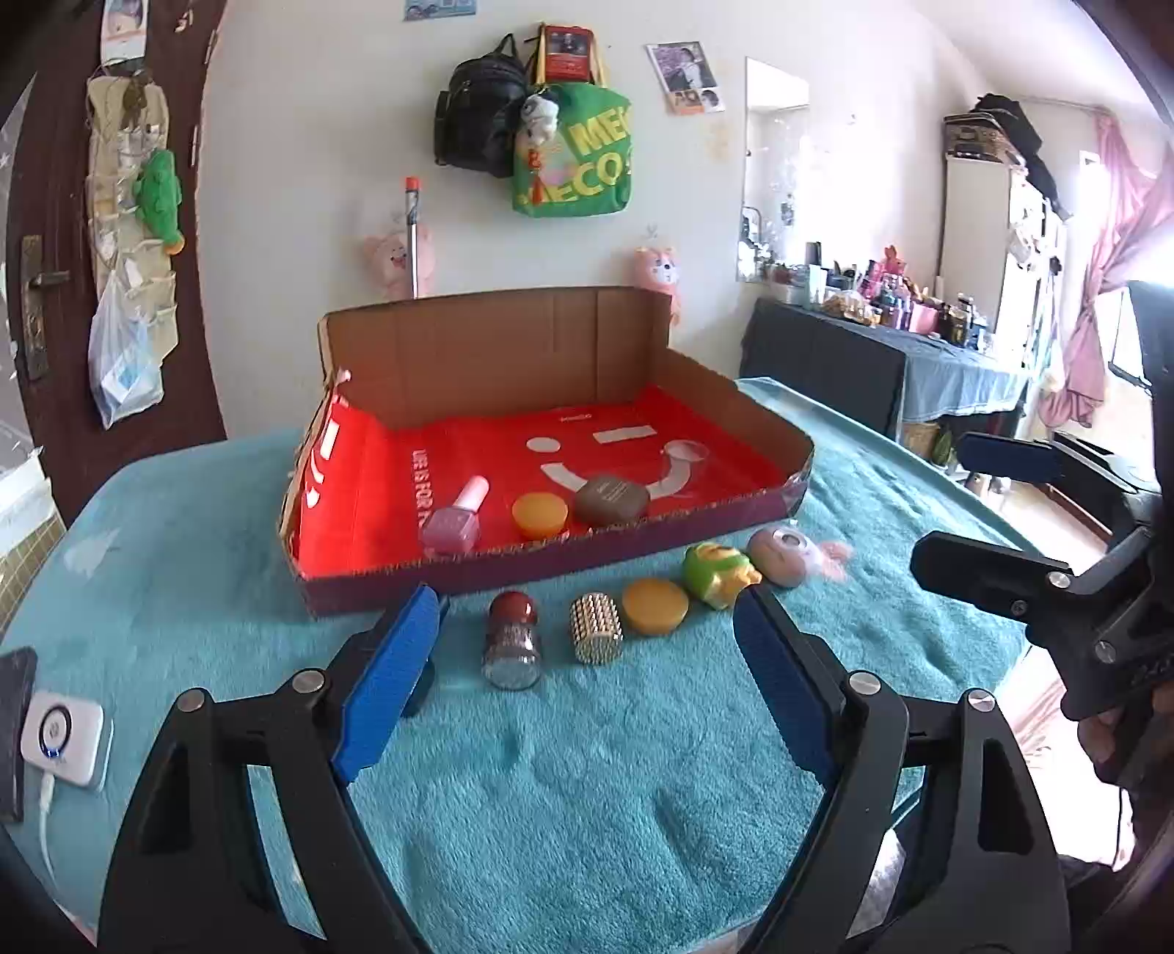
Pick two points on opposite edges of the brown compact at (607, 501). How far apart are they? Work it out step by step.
Actual span ≈ 5.4 cm
Edge pixels: (574, 501), (649, 501)
Apparent span = 649 − 574 = 75 px
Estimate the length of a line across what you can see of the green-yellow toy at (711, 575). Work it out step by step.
Actual span ≈ 3.7 cm
Edge pixels: (690, 593), (740, 552)
Apparent span = √((740 − 690)² + (593 − 552)²) = 65 px
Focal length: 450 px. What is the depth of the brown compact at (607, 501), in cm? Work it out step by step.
Depth = focal length × actual span / apparent span = 450 × 5.4 / 75 = 32.4 cm
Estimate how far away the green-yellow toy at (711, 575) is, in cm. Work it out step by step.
Depth = focal length × actual span / apparent span = 450 × 3.7 / 65 = 25.6 cm
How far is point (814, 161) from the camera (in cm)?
124.4
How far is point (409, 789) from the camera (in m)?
0.147
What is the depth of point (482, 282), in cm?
118.7
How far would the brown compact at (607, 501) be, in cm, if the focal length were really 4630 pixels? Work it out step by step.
Depth = focal length × actual span / apparent span = 4630 × 5.4 / 75 = 333.4 cm
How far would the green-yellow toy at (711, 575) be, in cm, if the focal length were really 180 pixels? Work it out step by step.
Depth = focal length × actual span / apparent span = 180 × 3.7 / 65 = 10.2 cm
